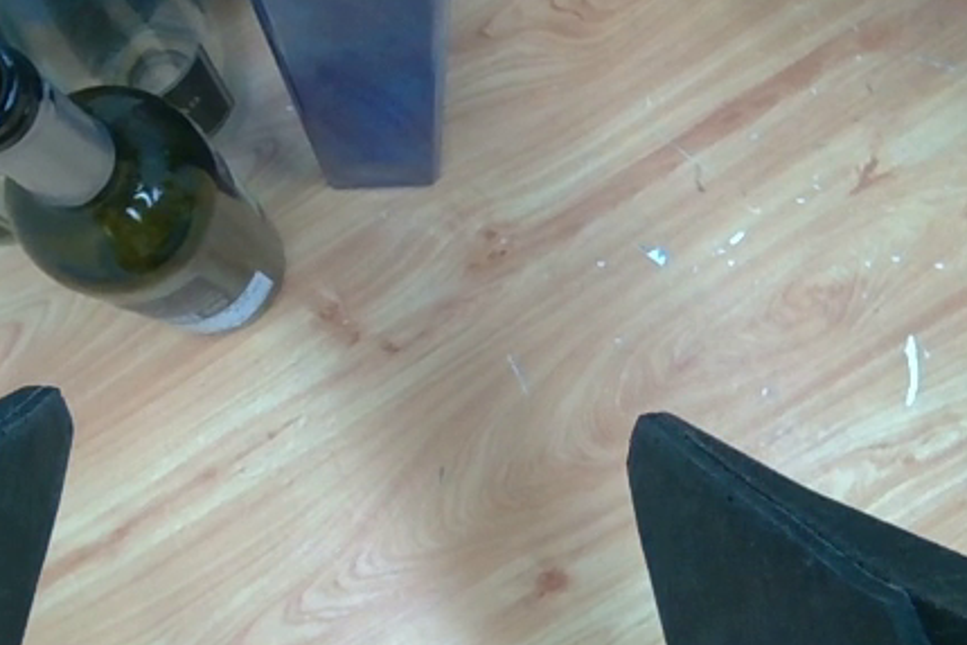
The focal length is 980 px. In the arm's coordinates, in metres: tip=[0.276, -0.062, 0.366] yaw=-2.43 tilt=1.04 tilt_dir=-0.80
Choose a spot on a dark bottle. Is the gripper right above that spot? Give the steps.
Dark bottle: pixel (149, 235)
Spot straight below the gripper: (417, 447)
Offset right in the image ~ -0.082 m
Offset up in the image ~ 0.066 m
Image right, in the arm's axes = (cos(yaw), sin(yaw)) = (cos(-2.43), sin(-2.43)) = (-0.757, -0.653)
Image up, in the arm's axes = (-sin(yaw), cos(yaw)) = (0.653, -0.757)
Move = offset right * image right + offset up * image up = -0.082 * (-0.757, -0.653) + 0.066 * (0.653, -0.757) = (0.105, 0.004) m
Goal = tip + move = (0.276, -0.062) + (0.105, 0.004) = (0.381, -0.058) m
Distance to move = sqrt(0.105**2 + 0.004**2) = 0.105 m
Lined up (within 0.02 m)? 0.105 >= 0.02, so no
